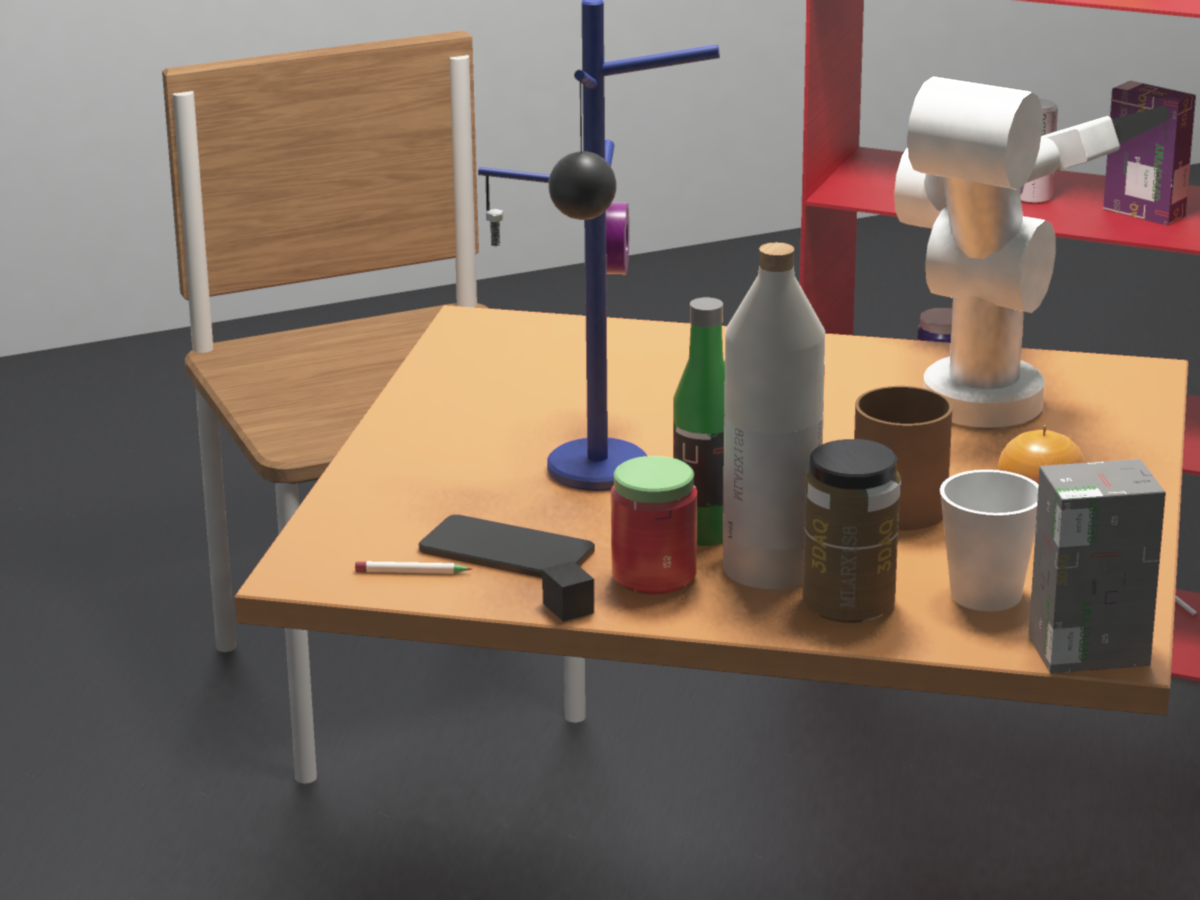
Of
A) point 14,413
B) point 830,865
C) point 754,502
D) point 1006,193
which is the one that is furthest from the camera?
point 14,413

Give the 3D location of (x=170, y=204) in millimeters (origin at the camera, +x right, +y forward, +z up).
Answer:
(-766, 4815, 438)

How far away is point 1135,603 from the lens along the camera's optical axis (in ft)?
7.46

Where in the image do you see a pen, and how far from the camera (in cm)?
(409, 567), 246.5 cm

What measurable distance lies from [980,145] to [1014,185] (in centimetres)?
5.8

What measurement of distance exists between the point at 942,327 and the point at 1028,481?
54.64 inches

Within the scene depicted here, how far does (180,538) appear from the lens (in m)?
4.15

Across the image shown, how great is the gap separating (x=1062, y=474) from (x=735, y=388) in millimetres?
299

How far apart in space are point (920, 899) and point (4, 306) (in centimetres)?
223.3

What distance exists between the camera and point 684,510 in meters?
2.40

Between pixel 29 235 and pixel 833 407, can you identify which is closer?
pixel 833 407

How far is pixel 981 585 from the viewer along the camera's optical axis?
93.71 inches

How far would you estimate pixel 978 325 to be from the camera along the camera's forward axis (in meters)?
2.72

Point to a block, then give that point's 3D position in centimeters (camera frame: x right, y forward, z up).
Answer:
(568,591), at (-2.8, 237.4, -12.4)

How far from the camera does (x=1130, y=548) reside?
2.25 m

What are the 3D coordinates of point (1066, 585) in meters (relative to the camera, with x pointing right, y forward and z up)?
(0.390, 2.257, -0.113)

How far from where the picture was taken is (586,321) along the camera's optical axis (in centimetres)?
259.4

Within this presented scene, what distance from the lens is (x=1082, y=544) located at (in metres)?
2.24

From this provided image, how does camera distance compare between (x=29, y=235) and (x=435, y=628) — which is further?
(x=29, y=235)
